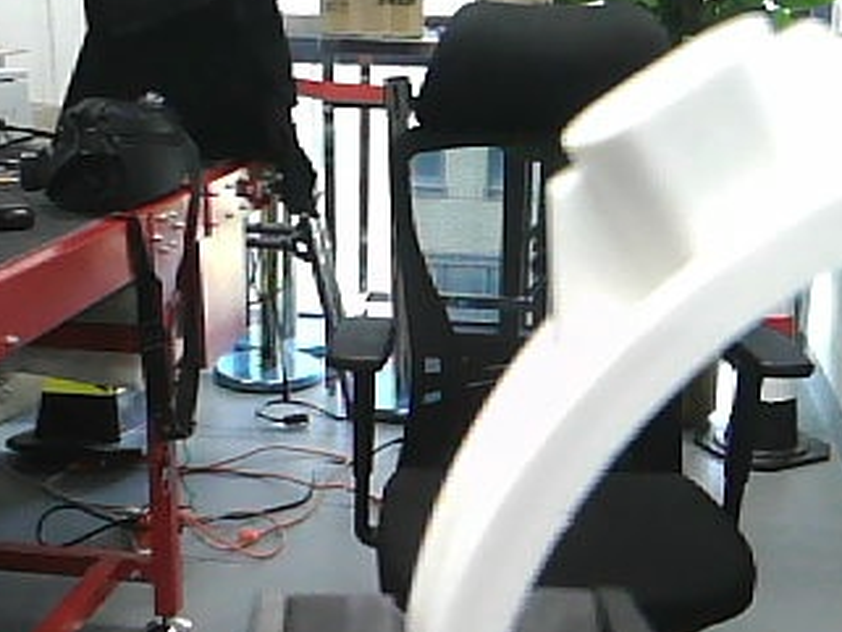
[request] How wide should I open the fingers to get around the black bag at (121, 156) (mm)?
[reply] About 169 mm.
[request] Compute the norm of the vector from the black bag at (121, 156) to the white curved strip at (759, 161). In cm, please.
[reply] About 193.2 cm apart.
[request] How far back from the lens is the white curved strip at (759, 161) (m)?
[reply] 0.081 m or so.
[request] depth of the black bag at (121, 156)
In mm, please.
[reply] 1932 mm or so.
